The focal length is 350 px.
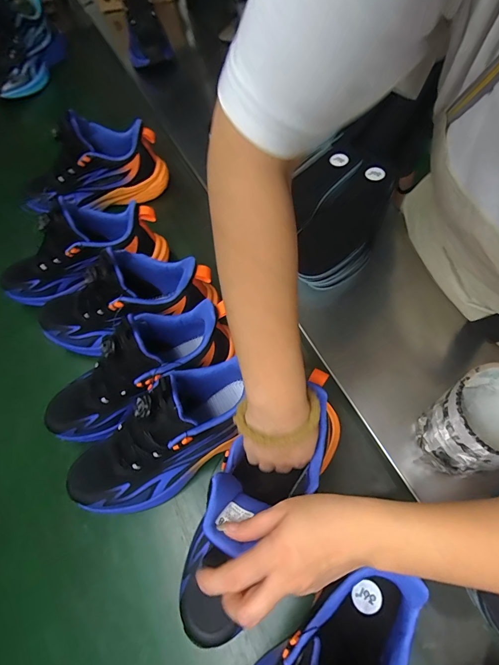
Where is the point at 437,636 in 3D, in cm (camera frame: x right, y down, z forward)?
(18.6, 29.8, 33.1)

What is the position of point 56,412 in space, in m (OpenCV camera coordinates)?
(-0.236, 0.099, 0.444)

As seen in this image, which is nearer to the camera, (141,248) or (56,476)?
(56,476)

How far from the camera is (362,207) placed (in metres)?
0.541

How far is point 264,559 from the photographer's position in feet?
0.784

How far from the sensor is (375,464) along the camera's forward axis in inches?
15.87

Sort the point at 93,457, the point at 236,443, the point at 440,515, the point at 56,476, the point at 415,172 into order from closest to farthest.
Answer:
the point at 440,515 < the point at 236,443 < the point at 93,457 < the point at 56,476 < the point at 415,172

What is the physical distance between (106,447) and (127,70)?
1266 mm

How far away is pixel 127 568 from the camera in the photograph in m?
0.399

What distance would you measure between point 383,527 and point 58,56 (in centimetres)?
125.3

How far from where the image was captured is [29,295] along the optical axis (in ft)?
1.837

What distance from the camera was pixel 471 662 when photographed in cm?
31.2

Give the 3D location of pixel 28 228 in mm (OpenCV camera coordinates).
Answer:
(-539, -252, 893)

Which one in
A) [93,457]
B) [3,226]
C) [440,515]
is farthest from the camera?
[3,226]

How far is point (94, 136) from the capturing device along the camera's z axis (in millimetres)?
624

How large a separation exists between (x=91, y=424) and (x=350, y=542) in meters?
0.329

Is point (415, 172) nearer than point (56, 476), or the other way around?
point (56, 476)

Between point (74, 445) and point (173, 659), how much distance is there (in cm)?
25.9

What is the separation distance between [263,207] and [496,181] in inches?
5.52

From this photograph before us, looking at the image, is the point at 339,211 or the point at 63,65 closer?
the point at 339,211

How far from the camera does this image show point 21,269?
0.558 metres

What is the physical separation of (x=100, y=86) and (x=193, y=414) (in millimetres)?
1153

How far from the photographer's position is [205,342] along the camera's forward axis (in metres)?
0.411
